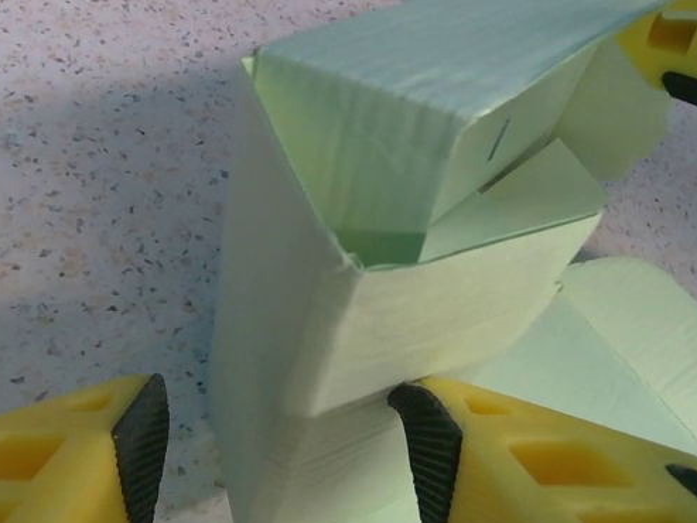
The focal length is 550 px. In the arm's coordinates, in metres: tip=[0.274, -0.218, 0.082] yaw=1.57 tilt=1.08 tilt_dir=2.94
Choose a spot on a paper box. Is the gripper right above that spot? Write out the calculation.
Paper box: at (429, 140)
Where the gripper would land: (287, 405)
Gap right in the picture ≈ 0.003 m
Gap up in the picture ≈ 0.024 m
Picture right, in the arm's axes = (cos(yaw), sin(yaw)) = (cos(1.57), sin(1.57)) = (0.001, 1.000)
Picture up, in the arm's axes = (-sin(yaw), cos(yaw)) = (-1.000, 0.001)
Move = gap right × picture right + gap up × picture up = 0.003 × (0.001, 1.000) + 0.024 × (-1.000, 0.001) = (-0.024, 0.003) m
Target = tip + move = (0.274, -0.218) + (-0.024, 0.003) = (0.250, -0.215) m
Length of the move = √((-0.024)² + 0.003²) = 0.024 m
Lined up (within 0.02 m)? 0.024 ≥ 0.02, so no
